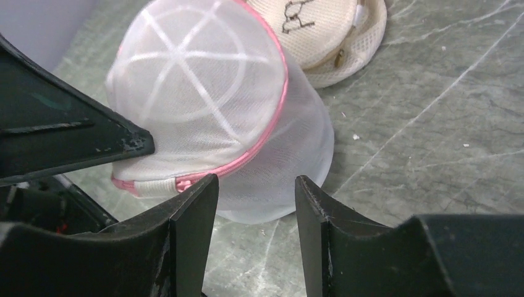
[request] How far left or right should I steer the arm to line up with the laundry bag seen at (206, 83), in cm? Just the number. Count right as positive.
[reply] -3.4
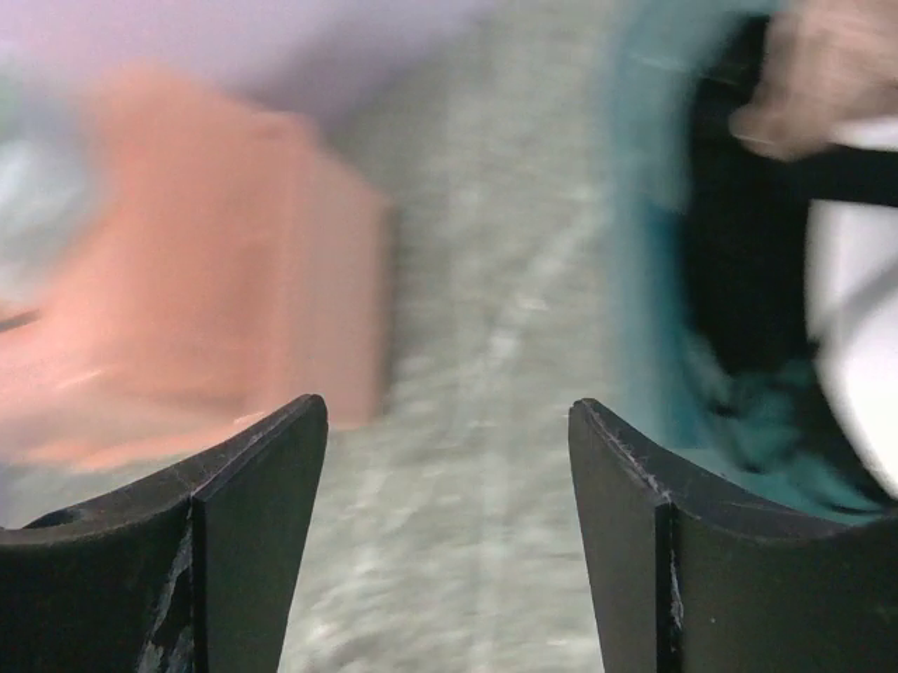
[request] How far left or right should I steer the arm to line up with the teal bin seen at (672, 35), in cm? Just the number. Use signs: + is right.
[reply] 10.6
